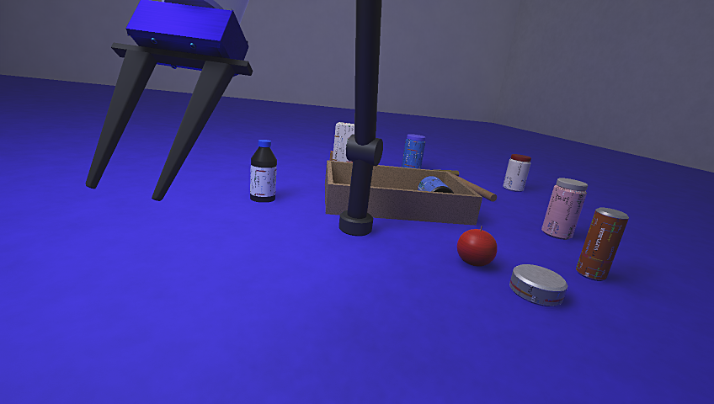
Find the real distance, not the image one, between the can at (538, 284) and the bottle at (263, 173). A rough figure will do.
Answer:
Around 63 cm, point to point.
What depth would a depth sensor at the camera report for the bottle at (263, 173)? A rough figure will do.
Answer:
Depth: 88 cm.
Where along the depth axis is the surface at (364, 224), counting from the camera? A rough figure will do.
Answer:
The camera is 77 cm from the surface at (364, 224).
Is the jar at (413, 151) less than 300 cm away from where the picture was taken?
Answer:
Yes.
